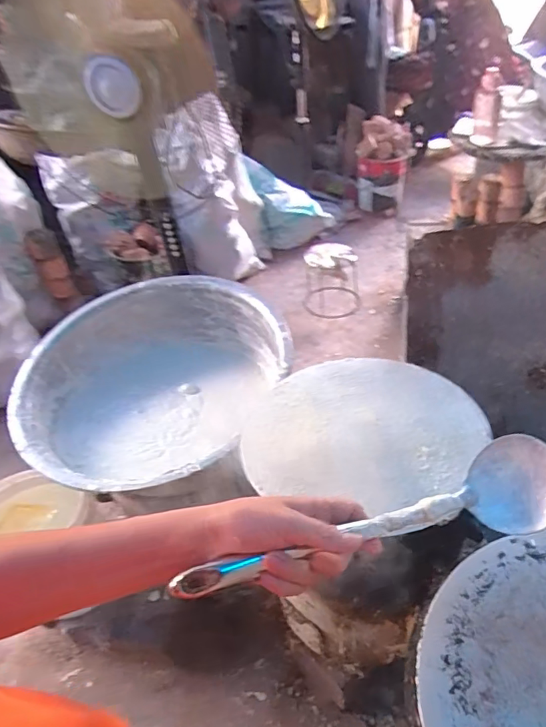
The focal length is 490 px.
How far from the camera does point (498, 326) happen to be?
1.01 m

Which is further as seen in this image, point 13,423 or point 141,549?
point 13,423

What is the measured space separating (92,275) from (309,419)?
2.23m

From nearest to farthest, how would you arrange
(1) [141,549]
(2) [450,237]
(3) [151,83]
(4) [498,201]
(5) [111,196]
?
(1) [141,549]
(2) [450,237]
(3) [151,83]
(4) [498,201]
(5) [111,196]

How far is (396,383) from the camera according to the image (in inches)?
31.80

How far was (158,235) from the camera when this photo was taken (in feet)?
8.26

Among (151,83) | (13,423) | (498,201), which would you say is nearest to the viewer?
(13,423)

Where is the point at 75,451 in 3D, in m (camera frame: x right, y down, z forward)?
(-0.390, 0.199, 1.103)

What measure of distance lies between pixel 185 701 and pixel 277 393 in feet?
3.05

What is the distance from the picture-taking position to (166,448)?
108.2 cm

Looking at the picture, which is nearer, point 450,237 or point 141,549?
point 141,549

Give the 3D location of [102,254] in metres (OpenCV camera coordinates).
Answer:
(-0.745, -0.456, 2.670)

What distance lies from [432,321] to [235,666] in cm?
103.0

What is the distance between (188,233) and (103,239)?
399 millimetres

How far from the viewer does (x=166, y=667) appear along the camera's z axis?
1271mm

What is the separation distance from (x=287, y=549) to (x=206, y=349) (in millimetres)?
1025

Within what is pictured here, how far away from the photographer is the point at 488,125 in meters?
2.00

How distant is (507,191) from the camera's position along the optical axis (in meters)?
2.19

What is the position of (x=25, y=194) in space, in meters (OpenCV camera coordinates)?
(-0.950, -0.631, 2.438)

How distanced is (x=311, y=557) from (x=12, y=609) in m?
0.21

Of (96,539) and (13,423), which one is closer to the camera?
(96,539)

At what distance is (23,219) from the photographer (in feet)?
7.75

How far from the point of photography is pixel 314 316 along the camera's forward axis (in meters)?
2.53
